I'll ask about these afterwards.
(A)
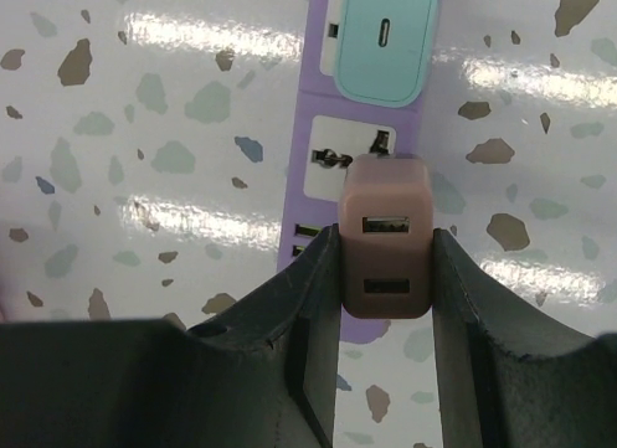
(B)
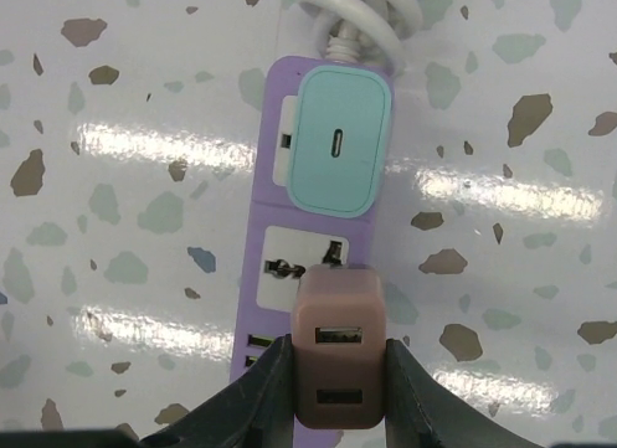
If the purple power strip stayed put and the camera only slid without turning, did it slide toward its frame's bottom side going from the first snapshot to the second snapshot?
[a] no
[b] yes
a
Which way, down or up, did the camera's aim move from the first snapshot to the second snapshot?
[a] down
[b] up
b
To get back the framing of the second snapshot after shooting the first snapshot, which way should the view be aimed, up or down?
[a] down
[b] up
b
